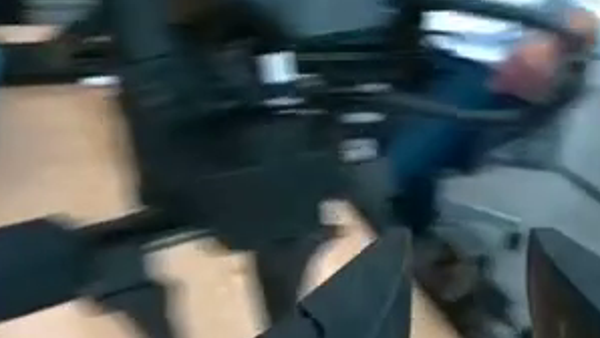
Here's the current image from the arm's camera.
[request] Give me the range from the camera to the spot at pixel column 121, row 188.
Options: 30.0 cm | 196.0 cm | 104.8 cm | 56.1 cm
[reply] 56.1 cm
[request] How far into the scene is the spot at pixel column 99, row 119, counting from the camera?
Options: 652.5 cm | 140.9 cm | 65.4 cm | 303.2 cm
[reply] 65.4 cm
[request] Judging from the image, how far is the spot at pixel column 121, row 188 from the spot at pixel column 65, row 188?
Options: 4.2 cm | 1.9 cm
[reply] 4.2 cm
